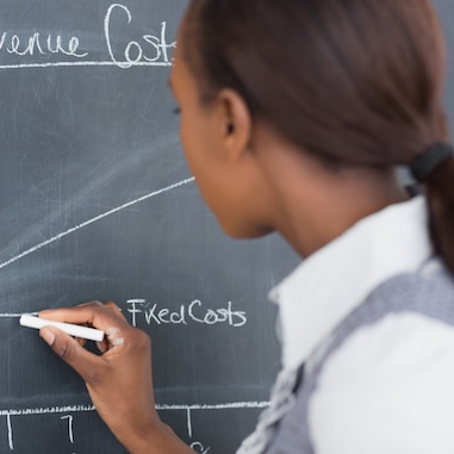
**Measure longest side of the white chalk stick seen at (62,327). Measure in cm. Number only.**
8

